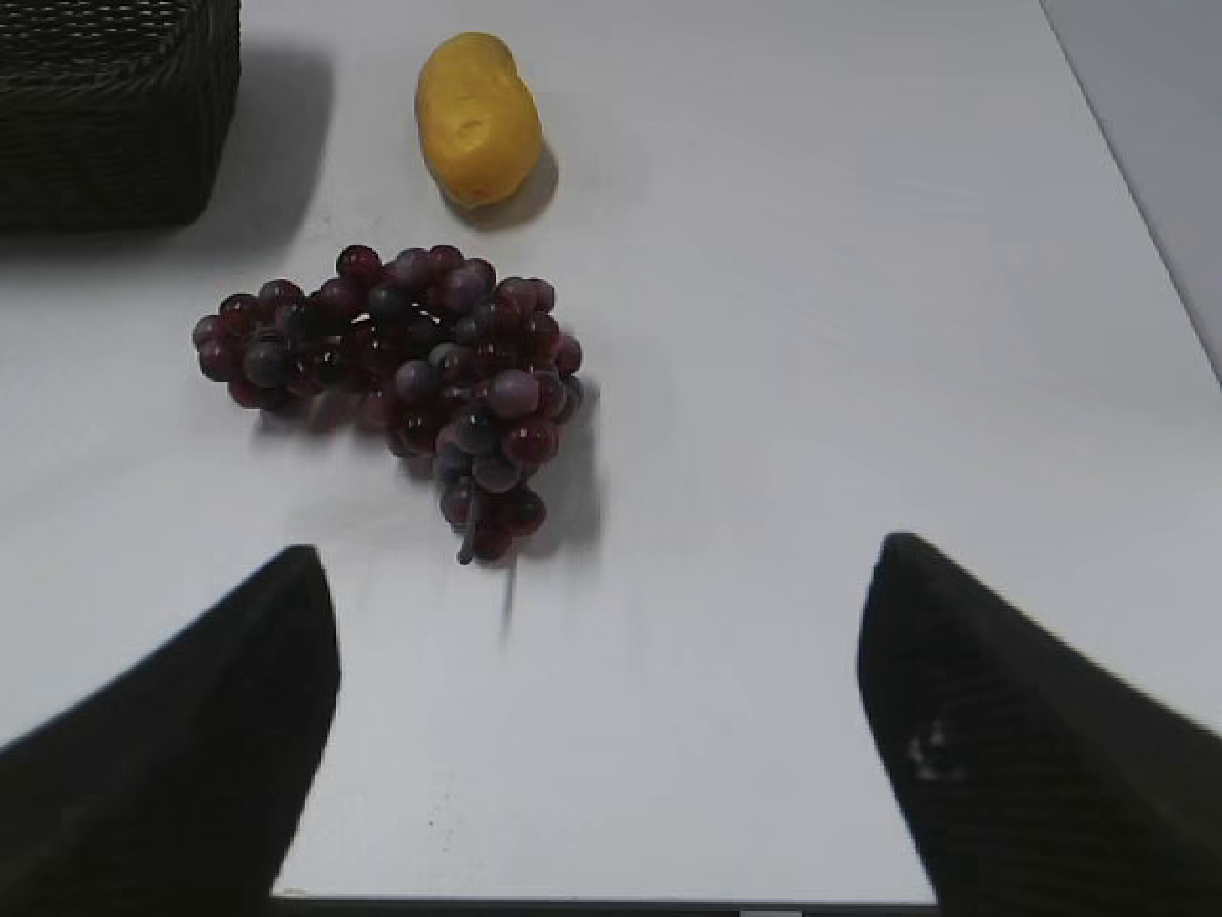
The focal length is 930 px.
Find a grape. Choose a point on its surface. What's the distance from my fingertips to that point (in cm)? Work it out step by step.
Where the fingertips would meet: pixel (606, 620), depth ≈ 12.1 cm
Grape: pixel (516, 390), depth ≈ 32.1 cm
Forward = object depth - fingertip depth = 32.1 - 12.1 = 20.0 cm
Right of the fingertips ≈ -3.3 cm
Down from the fingertips ≈ -3.7 cm
Total distance = √(forward² + right² + down²) = √(20.0² + (-3.3)² + (-3.7)²) = 20.6 cm
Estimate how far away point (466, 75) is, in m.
0.464
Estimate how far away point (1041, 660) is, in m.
0.089
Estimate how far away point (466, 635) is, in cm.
34.8
